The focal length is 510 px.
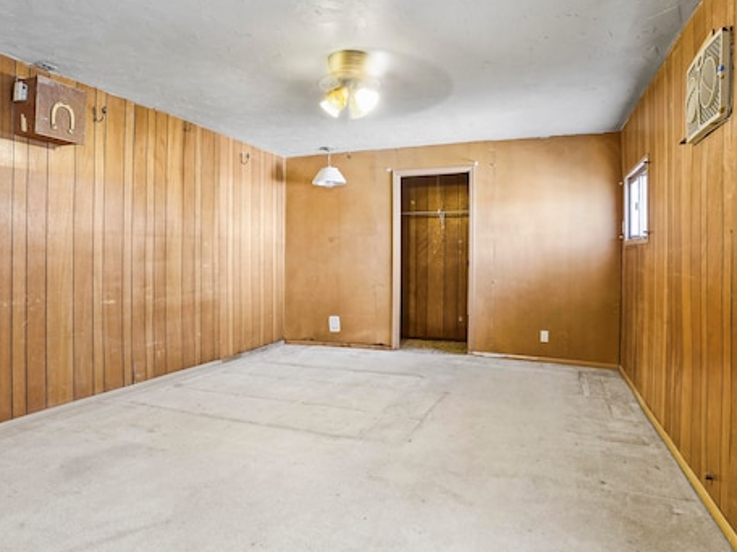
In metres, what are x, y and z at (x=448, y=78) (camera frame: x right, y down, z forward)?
(0.53, -1.35, 3.50)

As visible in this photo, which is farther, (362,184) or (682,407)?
(362,184)

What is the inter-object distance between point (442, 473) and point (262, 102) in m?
2.96

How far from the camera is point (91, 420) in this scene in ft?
10.4

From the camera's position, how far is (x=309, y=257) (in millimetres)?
6191

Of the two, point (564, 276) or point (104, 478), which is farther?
point (564, 276)

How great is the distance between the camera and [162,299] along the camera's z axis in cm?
424

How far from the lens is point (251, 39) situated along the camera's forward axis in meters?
2.76

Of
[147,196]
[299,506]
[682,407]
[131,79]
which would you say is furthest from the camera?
[147,196]

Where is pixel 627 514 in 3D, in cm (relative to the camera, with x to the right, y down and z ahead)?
(107, 99, 229)

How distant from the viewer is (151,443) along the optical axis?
9.30 feet

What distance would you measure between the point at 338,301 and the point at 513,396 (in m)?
2.57

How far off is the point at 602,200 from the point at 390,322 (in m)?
2.50

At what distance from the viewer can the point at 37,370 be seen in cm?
316

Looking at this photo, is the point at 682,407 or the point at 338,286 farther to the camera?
the point at 338,286

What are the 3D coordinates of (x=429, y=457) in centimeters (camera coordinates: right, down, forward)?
(31, 96, 279)

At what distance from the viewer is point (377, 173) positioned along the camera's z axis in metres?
5.94

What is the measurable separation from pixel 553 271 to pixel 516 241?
0.47 meters

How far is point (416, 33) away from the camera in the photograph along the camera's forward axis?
276cm

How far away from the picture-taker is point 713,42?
7.18ft

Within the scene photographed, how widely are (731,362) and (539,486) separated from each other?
96 centimetres

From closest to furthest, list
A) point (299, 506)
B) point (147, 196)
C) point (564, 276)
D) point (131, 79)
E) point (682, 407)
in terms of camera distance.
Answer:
1. point (299, 506)
2. point (682, 407)
3. point (131, 79)
4. point (147, 196)
5. point (564, 276)

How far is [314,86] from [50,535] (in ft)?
9.86
